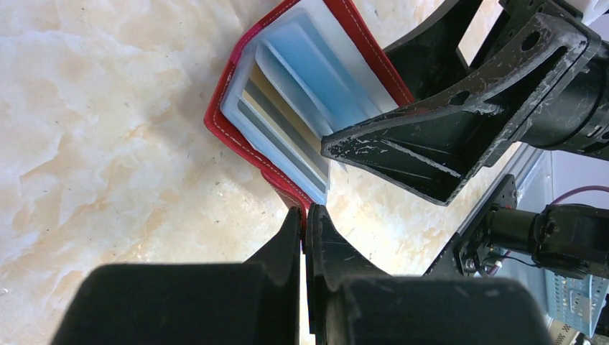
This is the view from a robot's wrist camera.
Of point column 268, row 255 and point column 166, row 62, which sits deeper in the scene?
Point column 166, row 62 is deeper.
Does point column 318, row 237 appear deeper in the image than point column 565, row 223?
No.
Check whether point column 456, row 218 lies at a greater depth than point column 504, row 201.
No.
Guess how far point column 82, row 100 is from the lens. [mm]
155 millimeters or so.
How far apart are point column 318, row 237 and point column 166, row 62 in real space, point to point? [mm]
140 millimeters or so.
